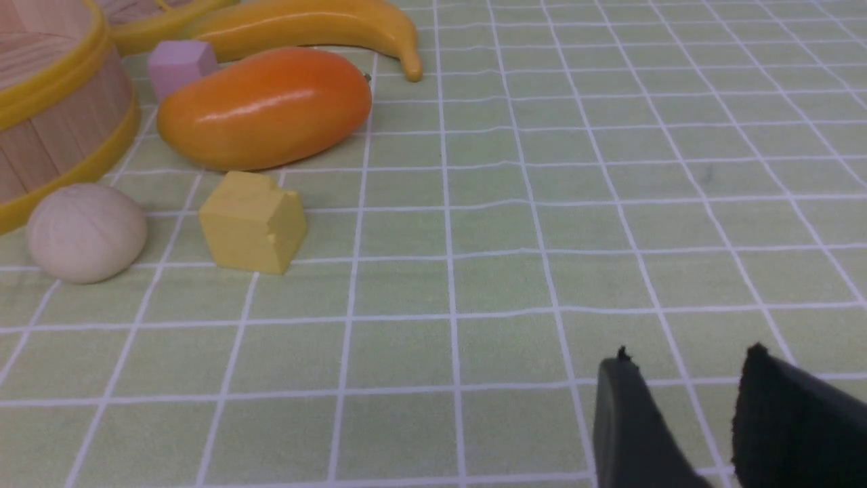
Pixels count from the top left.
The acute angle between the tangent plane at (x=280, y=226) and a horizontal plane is 88°.
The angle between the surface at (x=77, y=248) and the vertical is 37°.
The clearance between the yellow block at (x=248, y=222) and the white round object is 3.5 cm.
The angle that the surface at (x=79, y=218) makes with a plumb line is 64°.
